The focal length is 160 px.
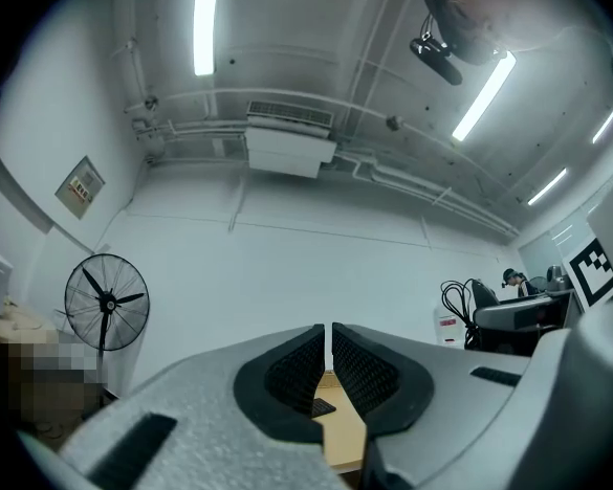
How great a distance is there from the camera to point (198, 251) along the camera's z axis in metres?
1.433

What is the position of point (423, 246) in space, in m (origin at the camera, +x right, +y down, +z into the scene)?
(1.641, 0.021, 1.881)

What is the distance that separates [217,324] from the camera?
116.7cm

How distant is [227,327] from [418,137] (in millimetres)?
3435

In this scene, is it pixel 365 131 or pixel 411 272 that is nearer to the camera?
pixel 411 272

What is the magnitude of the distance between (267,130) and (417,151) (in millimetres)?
2348

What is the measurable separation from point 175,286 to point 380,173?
8.162 ft

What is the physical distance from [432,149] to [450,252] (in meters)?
1.778

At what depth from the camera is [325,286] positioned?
1.457m

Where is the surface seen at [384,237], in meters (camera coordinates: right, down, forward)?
(0.973, -0.101, 1.847)

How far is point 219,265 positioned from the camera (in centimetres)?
140.6

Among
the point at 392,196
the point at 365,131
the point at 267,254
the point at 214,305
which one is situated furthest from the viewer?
the point at 392,196

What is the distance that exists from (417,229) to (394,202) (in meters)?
0.558

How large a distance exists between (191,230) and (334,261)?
156.5 centimetres

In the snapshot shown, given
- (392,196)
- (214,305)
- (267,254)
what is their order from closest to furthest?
(214,305), (267,254), (392,196)

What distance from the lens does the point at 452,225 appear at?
2268 mm

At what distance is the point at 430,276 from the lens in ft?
5.456

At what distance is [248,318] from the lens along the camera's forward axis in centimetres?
123.2

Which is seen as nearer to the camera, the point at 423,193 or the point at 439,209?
the point at 423,193

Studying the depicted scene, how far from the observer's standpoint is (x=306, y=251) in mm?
1604

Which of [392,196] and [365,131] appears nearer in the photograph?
[365,131]

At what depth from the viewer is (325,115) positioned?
4.343 feet

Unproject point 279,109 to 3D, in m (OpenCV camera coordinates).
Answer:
(-0.294, -1.336, 1.281)
